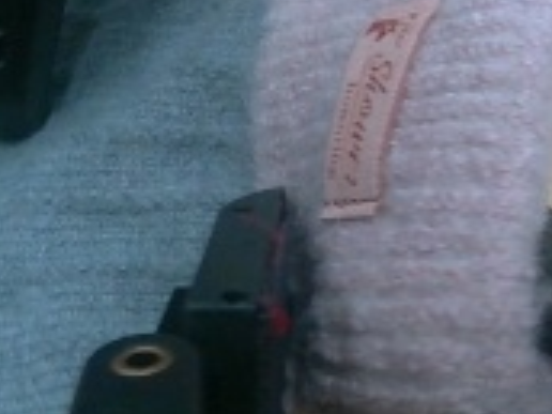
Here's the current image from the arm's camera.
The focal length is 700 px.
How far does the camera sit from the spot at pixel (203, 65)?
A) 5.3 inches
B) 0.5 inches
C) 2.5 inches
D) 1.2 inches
A) 5.3 inches

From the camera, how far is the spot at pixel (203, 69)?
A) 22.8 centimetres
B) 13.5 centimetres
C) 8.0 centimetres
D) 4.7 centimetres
B) 13.5 centimetres

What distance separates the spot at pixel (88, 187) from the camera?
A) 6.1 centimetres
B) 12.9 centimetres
B) 12.9 centimetres

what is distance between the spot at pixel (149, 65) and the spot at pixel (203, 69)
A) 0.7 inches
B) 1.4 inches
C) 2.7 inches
A) 0.7 inches

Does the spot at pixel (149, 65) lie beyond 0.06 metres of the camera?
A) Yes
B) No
A) Yes

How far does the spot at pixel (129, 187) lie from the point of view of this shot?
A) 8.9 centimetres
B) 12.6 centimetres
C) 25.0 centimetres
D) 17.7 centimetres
B) 12.6 centimetres

